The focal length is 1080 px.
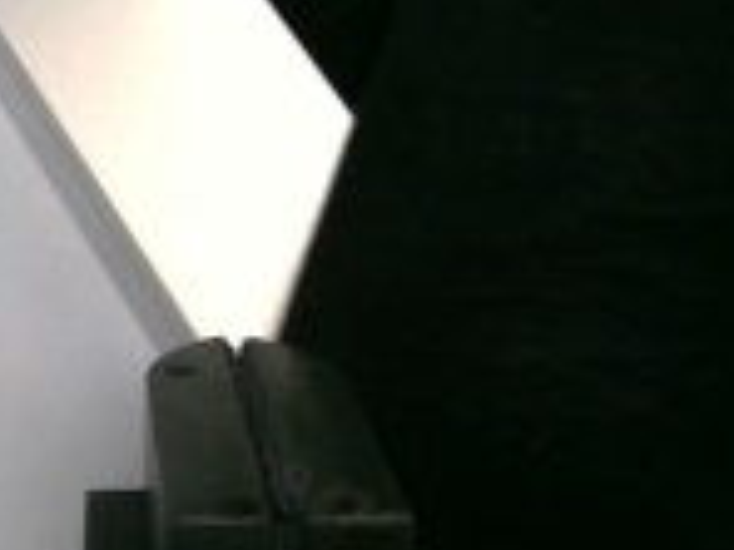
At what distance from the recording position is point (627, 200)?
0.426ft

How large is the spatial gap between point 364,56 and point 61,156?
0.037 meters

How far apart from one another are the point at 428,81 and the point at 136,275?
0.041m

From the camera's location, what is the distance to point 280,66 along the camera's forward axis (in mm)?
130

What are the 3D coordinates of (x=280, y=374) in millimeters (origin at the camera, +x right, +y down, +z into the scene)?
(-7, 8, 90)

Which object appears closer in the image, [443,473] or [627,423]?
[443,473]

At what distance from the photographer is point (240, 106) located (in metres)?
0.127

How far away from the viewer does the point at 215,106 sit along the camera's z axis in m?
0.126

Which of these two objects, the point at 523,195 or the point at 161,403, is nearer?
the point at 161,403

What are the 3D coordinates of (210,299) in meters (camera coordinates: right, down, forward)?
(-0.017, 0.003, 0.118)

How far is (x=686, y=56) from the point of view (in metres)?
0.139

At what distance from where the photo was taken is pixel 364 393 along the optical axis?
103 millimetres

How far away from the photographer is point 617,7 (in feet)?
0.457

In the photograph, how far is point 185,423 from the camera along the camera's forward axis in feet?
0.276

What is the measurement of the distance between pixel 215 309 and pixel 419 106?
3.4cm

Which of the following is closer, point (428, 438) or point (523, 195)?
point (428, 438)

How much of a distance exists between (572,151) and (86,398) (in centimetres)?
6.2

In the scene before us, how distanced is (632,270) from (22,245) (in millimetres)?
67

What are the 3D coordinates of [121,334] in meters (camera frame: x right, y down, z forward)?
(-0.027, 0.006, 0.114)

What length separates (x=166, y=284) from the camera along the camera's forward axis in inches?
4.61

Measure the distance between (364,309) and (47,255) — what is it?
35 mm
